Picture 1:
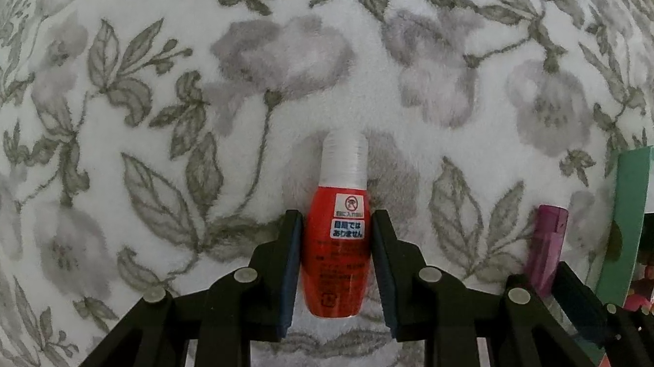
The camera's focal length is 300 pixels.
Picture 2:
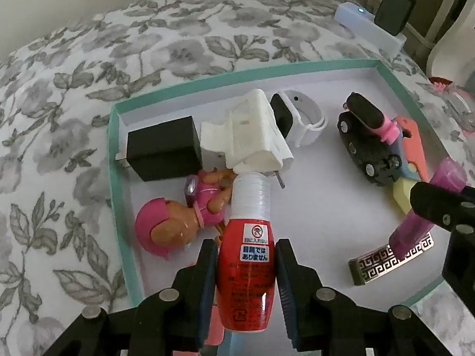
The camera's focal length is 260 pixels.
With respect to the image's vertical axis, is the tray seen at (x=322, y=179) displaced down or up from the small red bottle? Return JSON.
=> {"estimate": "up"}
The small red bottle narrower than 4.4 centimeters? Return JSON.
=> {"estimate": true}
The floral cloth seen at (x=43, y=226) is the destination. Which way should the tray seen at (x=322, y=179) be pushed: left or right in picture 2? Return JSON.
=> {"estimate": "left"}
